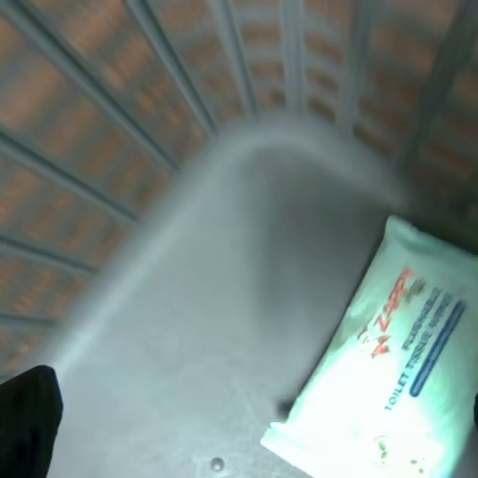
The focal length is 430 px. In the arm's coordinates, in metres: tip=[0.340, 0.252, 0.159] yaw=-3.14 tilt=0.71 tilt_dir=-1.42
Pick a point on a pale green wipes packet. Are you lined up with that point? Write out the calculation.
Pale green wipes packet: at (440, 311)
Spot straight below the gripper: (295, 366)
Error right in the picture ≈ 0.071 m
Error up in the picture ≈ 0.028 m
Picture right, in the arm's axes = (cos(yaw), sin(yaw)) = (cos(-3.14), sin(-3.14)) = (-1.000, -0.002)
Picture up, in the arm's axes = (-sin(yaw), cos(yaw)) = (0.002, -1.000)
Move = error right × picture right + error up × picture up = 0.071 × (-1.000, -0.002) + 0.028 × (0.002, -1.000) = (-0.071, -0.028) m
Target = tip + move = (0.340, 0.252) + (-0.071, -0.028) = (0.269, 0.224) m
Distance to move = √((-0.071)² + (-0.028)²) = 0.076 m
Lined up (within 0.02 m)? 0.076 ≥ 0.02, so no
